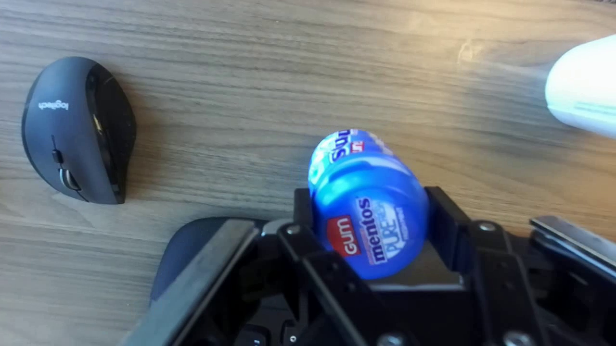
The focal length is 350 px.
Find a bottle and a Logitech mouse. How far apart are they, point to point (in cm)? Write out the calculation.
Bottle: pixel (368, 196), depth ≈ 14.0 cm
Logitech mouse: pixel (78, 120), depth ≈ 22.9 cm
Gap in the image plane ≈ 17.8 cm
Depth gap = 22.9 − 14.0 = 8.9 cm
Total distance = √(gap in the image plane² + depth gap²) = √(17.8² + 8.9²) = 19.9 cm
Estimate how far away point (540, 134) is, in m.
0.263
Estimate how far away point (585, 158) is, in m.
0.266
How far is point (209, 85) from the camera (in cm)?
25.8
